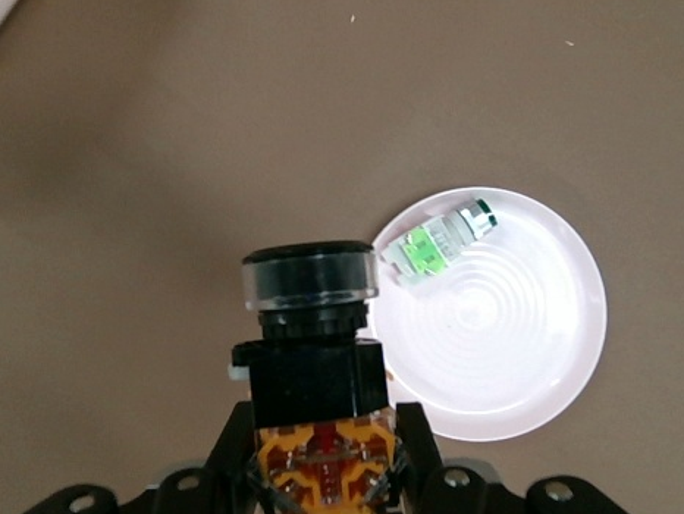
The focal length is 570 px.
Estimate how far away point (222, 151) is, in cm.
43.2
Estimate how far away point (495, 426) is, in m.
0.416
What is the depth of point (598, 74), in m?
0.430
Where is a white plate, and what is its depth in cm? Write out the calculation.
Position in the image: (492, 342)
Endpoints: (488, 188), (488, 439)
Apparent span = 439 - 188 = 251 px
Actual span ≈ 18.4 cm
Distance = focal length · actual span / apparent span = 570 · 18.4 / 251 = 41.8 cm
